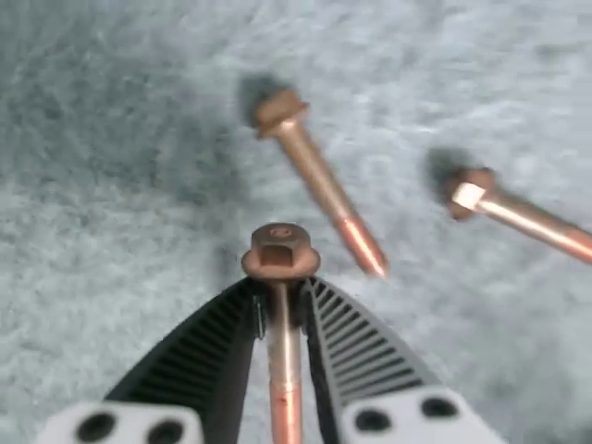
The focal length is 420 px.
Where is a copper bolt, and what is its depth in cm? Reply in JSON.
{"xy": [278, 115], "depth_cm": 13.3}
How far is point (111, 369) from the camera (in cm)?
16.5
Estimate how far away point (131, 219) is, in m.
0.15
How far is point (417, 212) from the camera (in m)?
0.15
